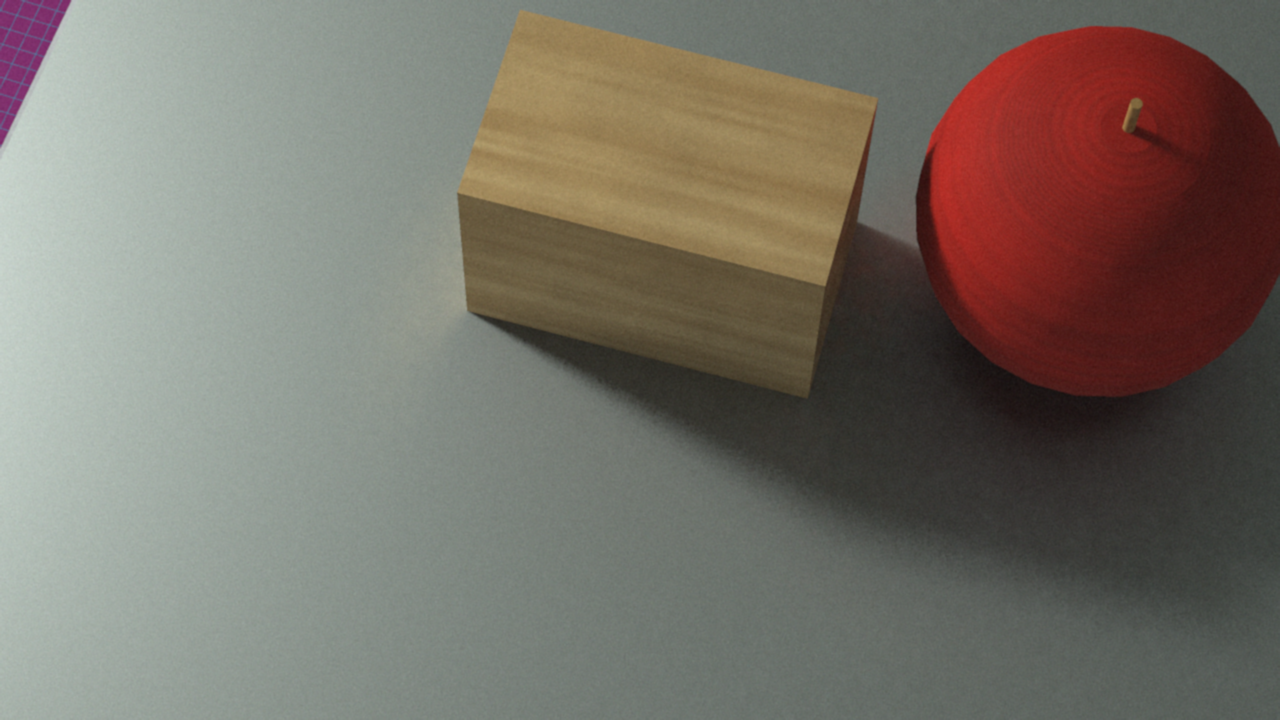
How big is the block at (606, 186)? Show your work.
True size ≈ 8.4 cm
Opposite edges: (471, 152), (848, 249)
Apparent size = sqrt((848 - 471)^2 + (249 - 152)^2) = 389 px
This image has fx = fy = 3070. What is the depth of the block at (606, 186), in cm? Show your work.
Distance = focal length * true size / apparent size = 3070 * 8.4 / 389 = 66.3 cm
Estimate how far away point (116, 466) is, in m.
0.683
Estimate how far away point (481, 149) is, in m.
0.652
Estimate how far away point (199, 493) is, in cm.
68.0
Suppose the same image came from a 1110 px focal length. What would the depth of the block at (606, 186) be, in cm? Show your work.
Distance = focal length * true size / apparent size = 1110 * 8.4 / 389 = 24.0 cm
